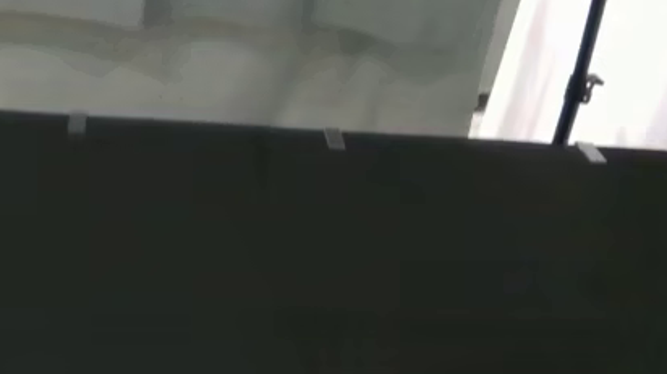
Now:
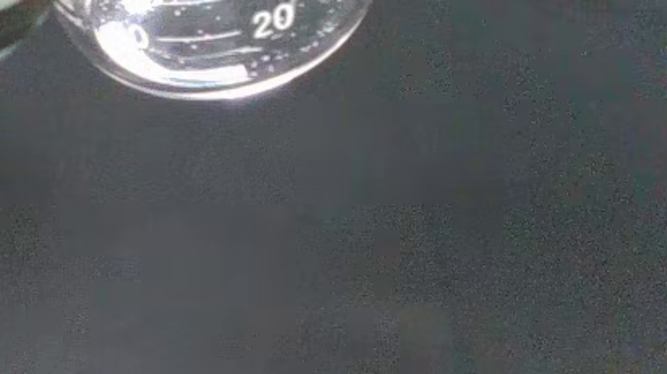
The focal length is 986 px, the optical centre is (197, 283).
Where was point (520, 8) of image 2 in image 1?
[412, 336]
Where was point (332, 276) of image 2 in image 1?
out of view
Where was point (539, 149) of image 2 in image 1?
out of view
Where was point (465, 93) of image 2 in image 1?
out of view
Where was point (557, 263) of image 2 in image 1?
out of view
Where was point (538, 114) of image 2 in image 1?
out of view
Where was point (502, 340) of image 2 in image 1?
out of view
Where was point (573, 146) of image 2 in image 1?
out of view
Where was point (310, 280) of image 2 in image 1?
out of view
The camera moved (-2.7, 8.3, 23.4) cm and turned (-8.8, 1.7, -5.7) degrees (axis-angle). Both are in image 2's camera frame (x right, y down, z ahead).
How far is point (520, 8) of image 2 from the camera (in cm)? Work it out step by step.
Same point in image 1: (412, 336)
Lens distortion: small
Corrected for the turn = (412, 336) rotated by (8.8, -1.7, 5.7) degrees = (383, 204)
Shift in y = 204 - 8 = 196 px
Pixels from centre = 204 - 283 = -79 px
Depth = (focal length * move down - pixels from centre * move ahead) / shift = (986 * 8.3 - (-79) * 23.4) / 196 = (8183.8 - (-1848.6)) / 196 = 10032.4 / 196 = 51.2 cm
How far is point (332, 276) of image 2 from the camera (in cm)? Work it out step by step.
Same point in image 1: out of view, so can't triangulate
Depth ≈ 34.5 cm
